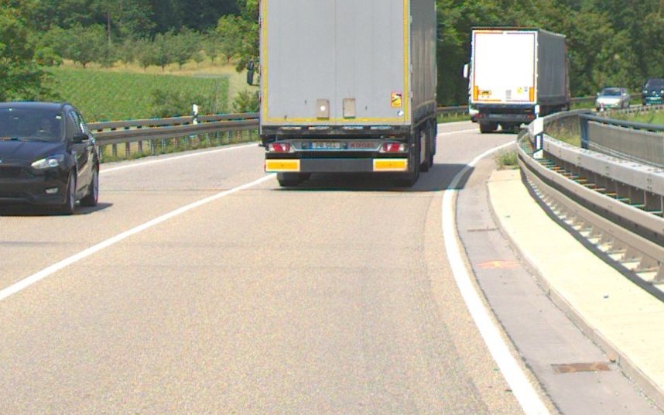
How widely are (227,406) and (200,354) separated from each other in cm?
281

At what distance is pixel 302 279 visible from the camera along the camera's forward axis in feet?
75.1

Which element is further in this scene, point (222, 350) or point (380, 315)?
point (380, 315)

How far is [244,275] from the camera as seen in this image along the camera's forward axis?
23460 mm

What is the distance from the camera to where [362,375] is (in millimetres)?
15072

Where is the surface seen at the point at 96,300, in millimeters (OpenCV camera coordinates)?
(-1814, 708, 20411)

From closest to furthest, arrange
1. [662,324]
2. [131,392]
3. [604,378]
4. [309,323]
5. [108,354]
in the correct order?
[131,392], [604,378], [108,354], [662,324], [309,323]

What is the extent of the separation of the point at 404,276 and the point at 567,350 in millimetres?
6879

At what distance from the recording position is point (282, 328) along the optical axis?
18.1 metres

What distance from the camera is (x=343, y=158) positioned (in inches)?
1711

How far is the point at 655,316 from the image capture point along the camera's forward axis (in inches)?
706

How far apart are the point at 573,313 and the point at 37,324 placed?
13.1ft

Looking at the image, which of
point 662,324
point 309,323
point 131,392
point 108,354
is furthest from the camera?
point 309,323

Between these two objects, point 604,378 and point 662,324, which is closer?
point 604,378

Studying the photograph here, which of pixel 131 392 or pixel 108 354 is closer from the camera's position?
pixel 131 392

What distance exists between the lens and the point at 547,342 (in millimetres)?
17268

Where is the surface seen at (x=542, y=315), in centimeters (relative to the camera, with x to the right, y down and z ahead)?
(153, 78, 1933)

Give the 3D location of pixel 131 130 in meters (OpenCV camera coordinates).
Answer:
(-4.66, -1.78, 61.44)

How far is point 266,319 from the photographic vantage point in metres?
18.9

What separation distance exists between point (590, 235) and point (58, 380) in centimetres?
1384

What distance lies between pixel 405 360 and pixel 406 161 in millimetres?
27447

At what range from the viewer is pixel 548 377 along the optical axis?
594 inches

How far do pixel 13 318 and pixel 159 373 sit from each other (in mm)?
3914
